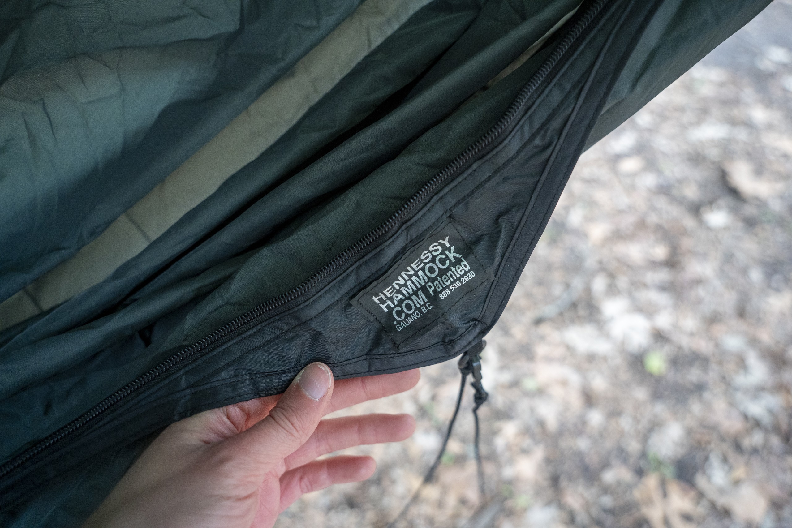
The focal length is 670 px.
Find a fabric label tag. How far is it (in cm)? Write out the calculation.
Location: (423, 285)
Edges: (374, 321), (470, 250)
Size in the image = sqrt((470 - 374)^2 + (321 - 250)^2) = 119 px
Physical size ≈ 6.0 cm
Depth = focal length * physical size / size in the image = 670 * 6.0 / 119 = 33.8 cm
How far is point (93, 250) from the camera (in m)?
0.38
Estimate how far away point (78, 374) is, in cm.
36.9
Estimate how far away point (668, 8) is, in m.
0.32
